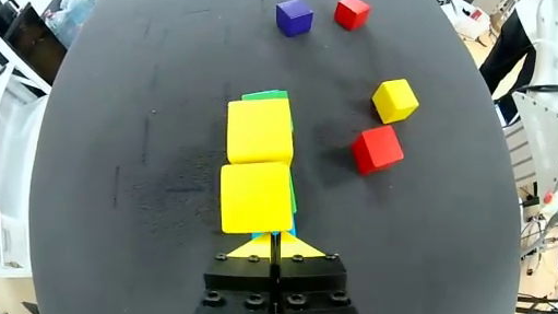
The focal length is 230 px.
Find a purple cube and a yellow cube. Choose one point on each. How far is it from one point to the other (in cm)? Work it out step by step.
Purple cube: pixel (294, 14), depth ≈ 22.1 cm
Yellow cube: pixel (256, 190), depth ≈ 10.7 cm
Gap in the image plane ≈ 16.7 cm
Depth gap = 22.1 - 10.7 = 11.4 cm
Distance = √(gap in the image plane² + depth gap²) = √(16.7² + 11.4²) = 20.2 cm
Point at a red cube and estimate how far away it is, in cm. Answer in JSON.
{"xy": [377, 149], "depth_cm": 17.2}
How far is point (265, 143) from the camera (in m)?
0.112
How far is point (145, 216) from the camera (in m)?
0.181
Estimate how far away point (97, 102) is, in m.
0.220
